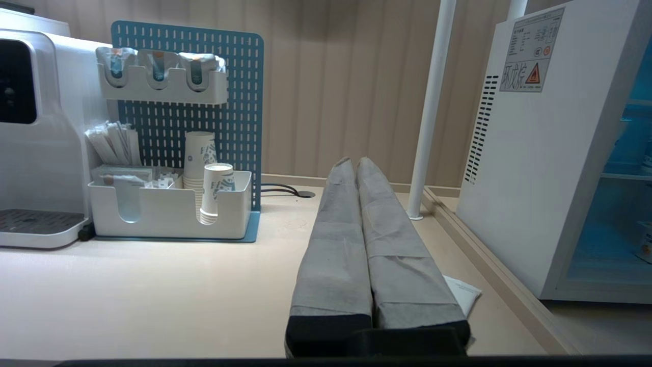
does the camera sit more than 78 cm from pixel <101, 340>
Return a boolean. false
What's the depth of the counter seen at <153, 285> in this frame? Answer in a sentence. It's about 50.2 cm away.
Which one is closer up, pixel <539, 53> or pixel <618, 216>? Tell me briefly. Looks like pixel <539, 53>.
